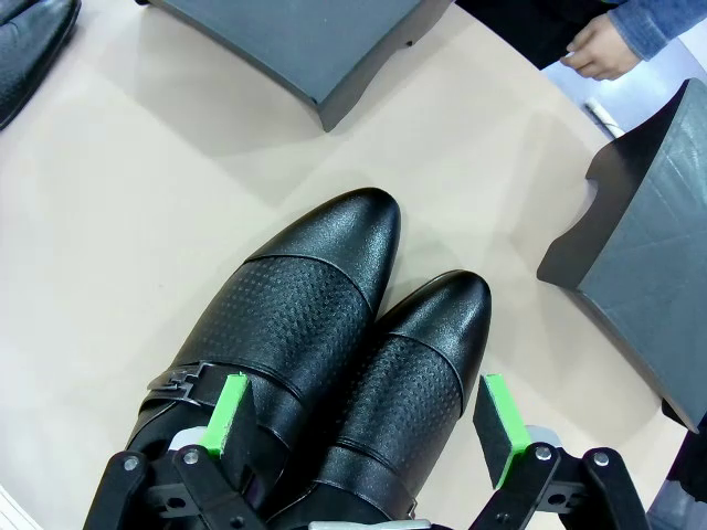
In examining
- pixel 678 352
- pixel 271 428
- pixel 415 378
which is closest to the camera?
pixel 271 428

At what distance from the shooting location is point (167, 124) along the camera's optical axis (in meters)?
0.262

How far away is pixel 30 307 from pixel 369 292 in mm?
251

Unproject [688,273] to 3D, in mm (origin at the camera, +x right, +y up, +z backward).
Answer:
(264, 0, -235)

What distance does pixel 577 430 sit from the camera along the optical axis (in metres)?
0.285

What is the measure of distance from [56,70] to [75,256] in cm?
18.1

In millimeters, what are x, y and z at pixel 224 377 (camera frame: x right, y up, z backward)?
(-62, -49, -178)

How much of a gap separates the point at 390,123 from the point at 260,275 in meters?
0.157

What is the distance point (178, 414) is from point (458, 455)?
0.674 feet

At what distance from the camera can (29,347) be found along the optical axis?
222 mm

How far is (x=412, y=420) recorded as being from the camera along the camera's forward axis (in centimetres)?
20.3

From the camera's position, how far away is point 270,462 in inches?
6.32

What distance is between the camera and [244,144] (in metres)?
0.269

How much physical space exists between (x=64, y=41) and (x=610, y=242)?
18.96 inches

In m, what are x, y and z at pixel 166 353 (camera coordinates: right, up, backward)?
(-0.126, -0.054, -0.242)

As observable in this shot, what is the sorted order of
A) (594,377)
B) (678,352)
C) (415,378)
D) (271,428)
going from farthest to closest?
(594,377)
(678,352)
(415,378)
(271,428)

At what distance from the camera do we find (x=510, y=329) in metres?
0.285

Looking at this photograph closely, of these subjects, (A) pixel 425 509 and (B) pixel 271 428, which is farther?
(A) pixel 425 509

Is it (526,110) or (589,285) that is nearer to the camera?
(589,285)

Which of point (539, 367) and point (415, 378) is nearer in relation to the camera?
point (415, 378)

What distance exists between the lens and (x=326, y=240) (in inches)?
9.08

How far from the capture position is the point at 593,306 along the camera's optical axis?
0.237 m

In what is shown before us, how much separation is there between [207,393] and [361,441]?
0.077 m
